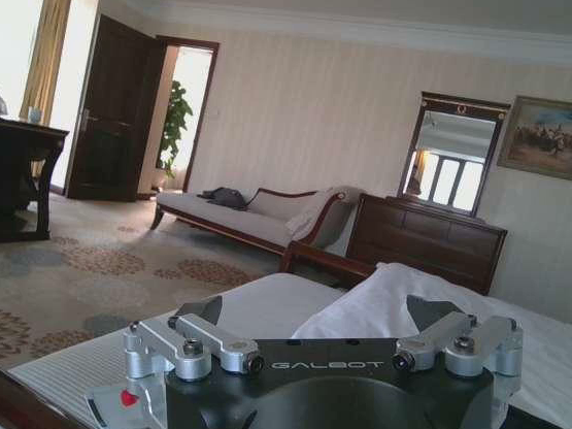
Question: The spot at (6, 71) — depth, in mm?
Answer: Maybe 4414 mm.

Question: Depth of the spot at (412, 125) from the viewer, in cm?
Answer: The camera is 363.3 cm from the spot at (412, 125).

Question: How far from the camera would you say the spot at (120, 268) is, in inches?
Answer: It's roughly 107.4 in from the lens.

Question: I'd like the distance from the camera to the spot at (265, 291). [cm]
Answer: 162.8 cm from the camera.

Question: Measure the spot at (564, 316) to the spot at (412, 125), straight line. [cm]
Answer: Straight line: 198.7 cm.

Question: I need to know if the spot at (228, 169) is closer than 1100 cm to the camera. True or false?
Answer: true

